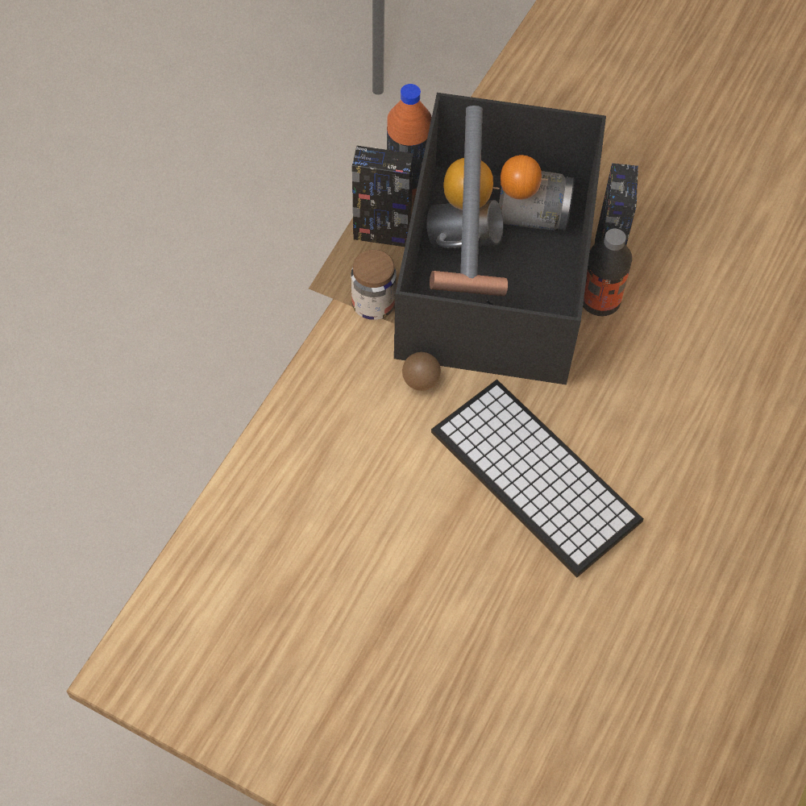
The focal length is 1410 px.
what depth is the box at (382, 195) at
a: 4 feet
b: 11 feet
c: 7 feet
c: 7 feet
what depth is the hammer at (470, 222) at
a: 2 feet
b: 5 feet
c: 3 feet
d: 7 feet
d: 7 feet
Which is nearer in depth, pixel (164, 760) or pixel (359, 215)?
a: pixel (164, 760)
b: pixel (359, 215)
b: pixel (359, 215)
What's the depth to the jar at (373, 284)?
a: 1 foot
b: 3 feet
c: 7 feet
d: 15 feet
c: 7 feet
